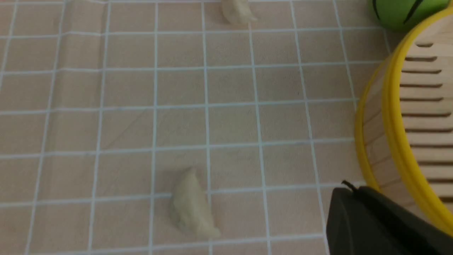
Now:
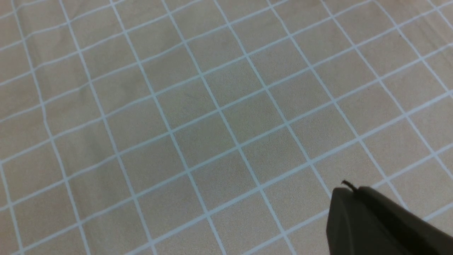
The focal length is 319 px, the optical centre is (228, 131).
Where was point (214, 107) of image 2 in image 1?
out of view
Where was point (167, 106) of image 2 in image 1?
out of view
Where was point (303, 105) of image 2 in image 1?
out of view
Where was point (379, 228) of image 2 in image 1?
on the gripper
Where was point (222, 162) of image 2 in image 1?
out of view
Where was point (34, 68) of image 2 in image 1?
[34, 207]
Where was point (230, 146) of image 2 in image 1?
out of view
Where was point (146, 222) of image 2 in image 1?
out of view
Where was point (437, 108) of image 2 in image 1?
out of view
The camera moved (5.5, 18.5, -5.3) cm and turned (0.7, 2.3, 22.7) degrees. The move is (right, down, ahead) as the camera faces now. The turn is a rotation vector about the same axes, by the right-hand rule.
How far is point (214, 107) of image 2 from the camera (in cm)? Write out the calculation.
Match in image 1: out of view, so can't triangulate
Depth by eye ≈ 29.1 cm
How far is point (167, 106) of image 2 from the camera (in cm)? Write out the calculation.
Match in image 1: out of view, so can't triangulate
Depth by eye ≈ 29.2 cm
